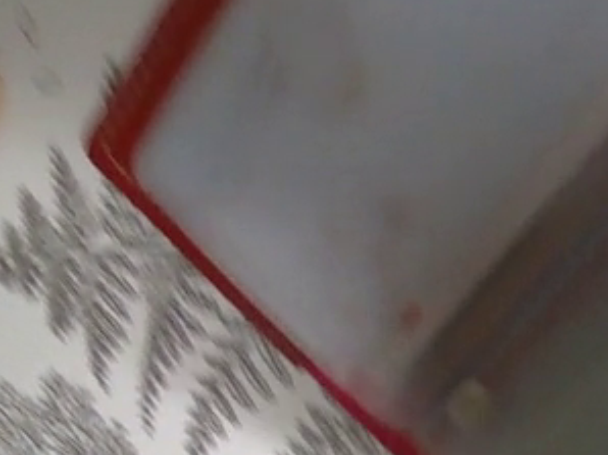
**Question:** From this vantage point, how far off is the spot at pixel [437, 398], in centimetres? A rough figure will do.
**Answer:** 12 cm from the camera.

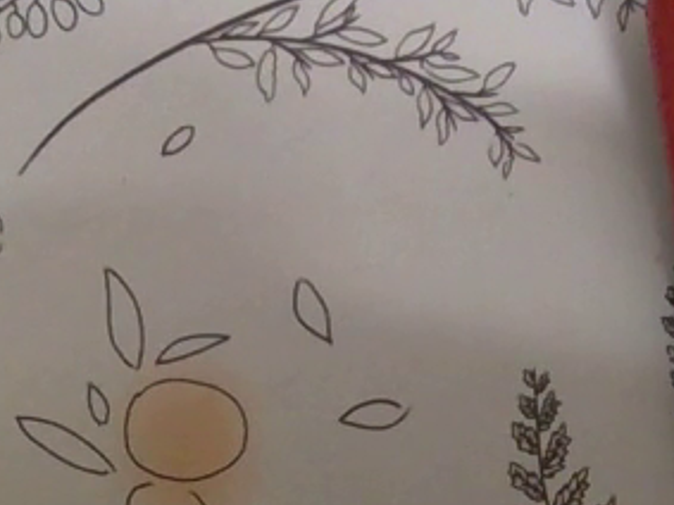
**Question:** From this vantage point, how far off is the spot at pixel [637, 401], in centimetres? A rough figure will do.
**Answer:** 9 cm from the camera.

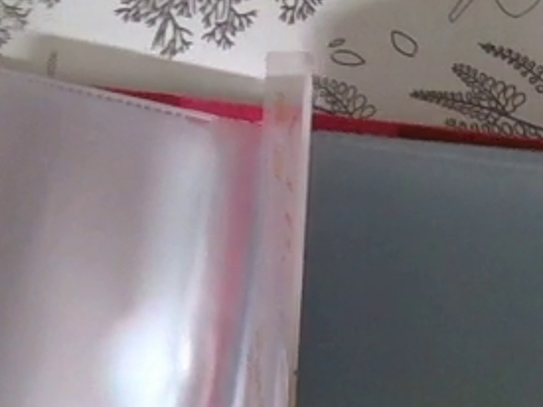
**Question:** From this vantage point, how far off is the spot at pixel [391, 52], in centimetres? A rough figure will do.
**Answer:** 13 cm from the camera.

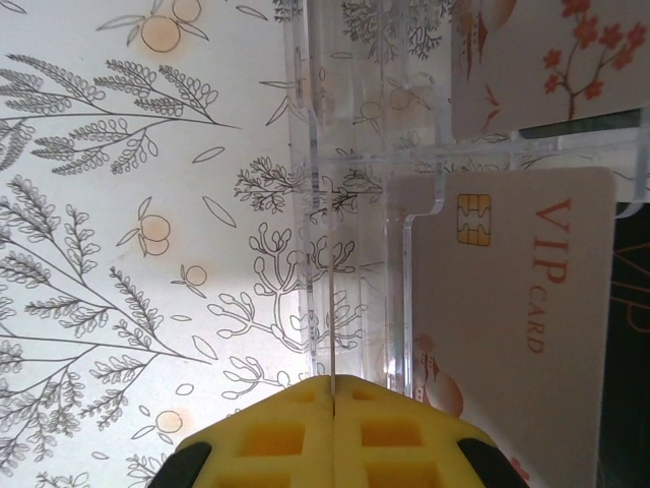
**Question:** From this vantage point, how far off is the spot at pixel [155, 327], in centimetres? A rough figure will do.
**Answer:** 14 cm from the camera.

